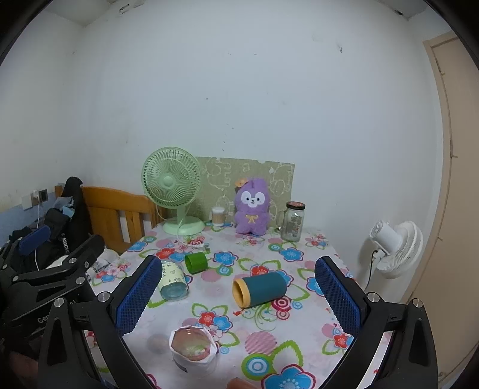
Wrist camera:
If the purple plush located at (x=251, y=200) is struck on the side facing away from the white floor fan located at (x=389, y=257), which way does it get knocked from the camera's view, right or left? Right.
If the items were numbered upward starting from the bottom of the picture, which of the white floor fan located at (x=389, y=257) or the green desk fan located at (x=170, y=173) gets the smaller number? The white floor fan.
From the camera's view, is the claim 'the purple plush located at (x=251, y=200) is not left of the green desk fan located at (x=170, y=173)' mistaken? No.
With left and right reversed by mistake, which of the green desk fan located at (x=170, y=173) or the white floor fan located at (x=389, y=257) would be picked as 'the one on the left'? The white floor fan.
